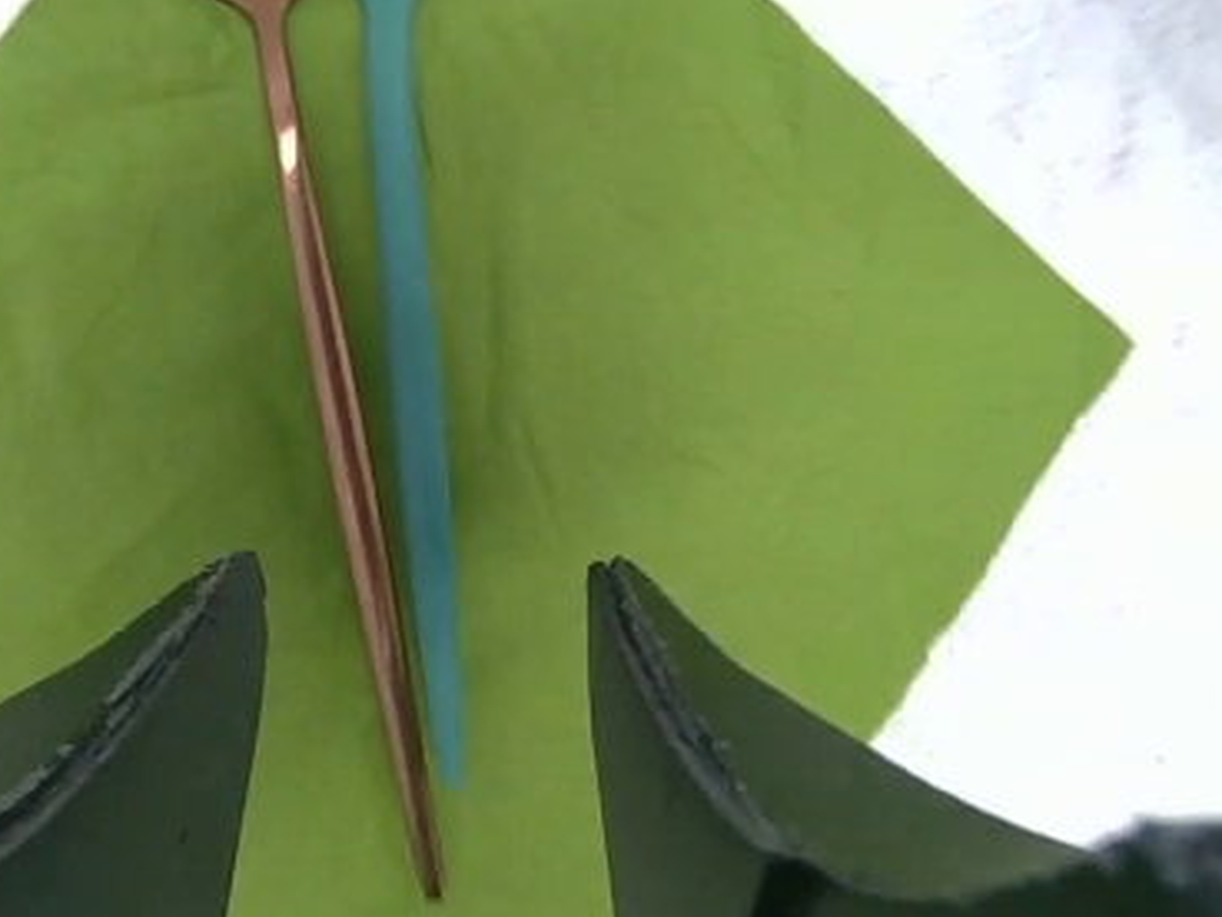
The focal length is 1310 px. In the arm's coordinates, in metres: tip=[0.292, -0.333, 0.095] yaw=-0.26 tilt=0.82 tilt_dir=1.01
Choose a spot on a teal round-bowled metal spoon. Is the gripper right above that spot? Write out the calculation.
Teal round-bowled metal spoon: at (396, 187)
Where the gripper would land: (320, 487)
Gap right in the image ≈ 0.012 m
Gap up in the image ≈ 0.049 m
Image right, in the arm's axes = (cos(yaw), sin(yaw)) = (cos(-0.26), sin(-0.26)) = (0.966, -0.257)
Image up, in the arm's axes = (-sin(yaw), cos(yaw)) = (0.257, 0.966)
Move = gap right * image right + gap up * image up = 0.012 * (0.966, -0.257) + 0.049 * (0.257, 0.966) = (0.024, 0.044) m
New position = tip + move = (0.292, -0.333) + (0.024, 0.044) = (0.316, -0.289) m
Distance to move = sqrt(0.024^2 + 0.044^2) = 0.050 m
Lined up (within 0.02 m)? 0.050 >= 0.02, so no
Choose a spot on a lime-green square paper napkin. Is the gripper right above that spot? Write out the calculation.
Lime-green square paper napkin: at (715, 320)
Where the gripper would land: (320, 487)
Gap right in the image ≈ 0.072 m
Gap up in the image ≈ 0.028 m
Image right, in the arm's axes = (cos(yaw), sin(yaw)) = (cos(-0.26), sin(-0.26)) = (0.966, -0.257)
Image up, in the arm's axes = (-sin(yaw), cos(yaw)) = (0.257, 0.966)
Move = gap right * image right + gap up * image up = 0.072 * (0.966, -0.257) + 0.028 * (0.257, 0.966) = (0.077, 0.009) m
New position = tip + move = (0.292, -0.333) + (0.077, 0.009) = (0.369, -0.324) m
Distance to move = sqrt(0.077^2 + 0.009^2) = 0.078 m
Lined up (within 0.02 m)? 0.078 >= 0.02, so no
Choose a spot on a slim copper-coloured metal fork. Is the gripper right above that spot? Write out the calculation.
Slim copper-coloured metal fork: at (323, 304)
Where the gripper would land: (320, 487)
Gap right in the image ≈ 0.000 m
Gap up in the image ≈ 0.030 m
Image right, in the arm's axes = (cos(yaw), sin(yaw)) = (cos(-0.26), sin(-0.26)) = (0.966, -0.257)
Image up, in the arm's axes = (-sin(yaw), cos(yaw)) = (0.257, 0.966)
Move = gap right * image right + gap up * image up = 0.000 * (0.966, -0.257) + 0.030 * (0.257, 0.966) = (0.008, 0.029) m
New position = tip + move = (0.292, -0.333) + (0.008, 0.029) = (0.300, -0.304) m
Distance to move = sqrt(0.008^2 + 0.029^2) = 0.030 m
Lined up (within 0.02 m)? 0.030 >= 0.02, so no
